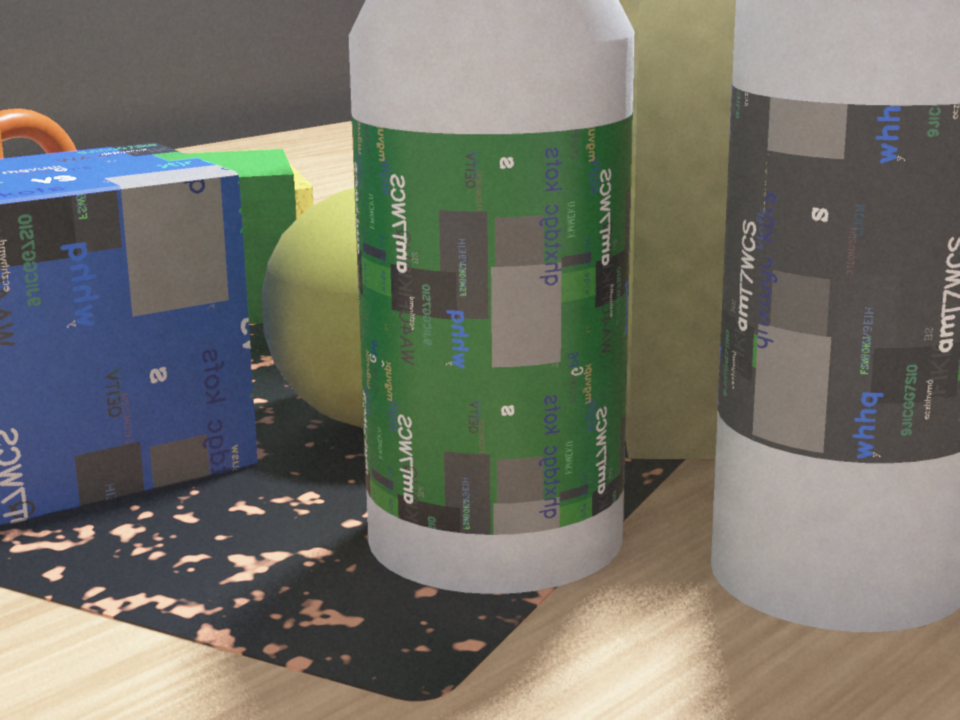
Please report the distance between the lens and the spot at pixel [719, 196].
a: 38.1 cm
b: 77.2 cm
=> a
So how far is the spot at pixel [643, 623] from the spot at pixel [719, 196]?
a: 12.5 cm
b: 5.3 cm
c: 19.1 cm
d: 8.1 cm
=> a
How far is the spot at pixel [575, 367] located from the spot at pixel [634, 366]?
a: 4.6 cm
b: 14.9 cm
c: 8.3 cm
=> c
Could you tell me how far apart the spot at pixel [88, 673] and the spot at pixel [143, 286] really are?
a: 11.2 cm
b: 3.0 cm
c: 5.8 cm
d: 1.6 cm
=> a
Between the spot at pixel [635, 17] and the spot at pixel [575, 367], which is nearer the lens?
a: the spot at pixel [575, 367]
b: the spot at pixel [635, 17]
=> a
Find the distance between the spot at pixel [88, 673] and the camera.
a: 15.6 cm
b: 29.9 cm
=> b
